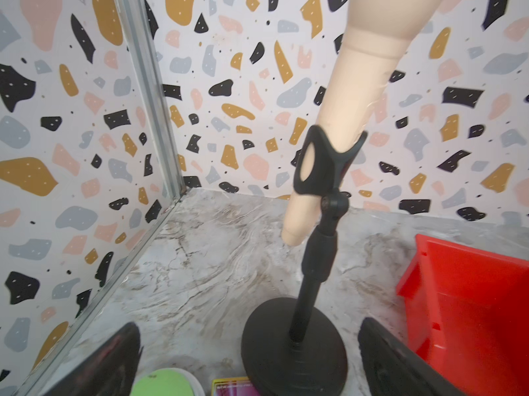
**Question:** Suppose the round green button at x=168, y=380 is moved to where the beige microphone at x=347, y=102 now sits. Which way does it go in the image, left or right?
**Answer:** right

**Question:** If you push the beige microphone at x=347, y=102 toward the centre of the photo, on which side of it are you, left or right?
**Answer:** right

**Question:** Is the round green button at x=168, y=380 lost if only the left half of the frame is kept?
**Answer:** no

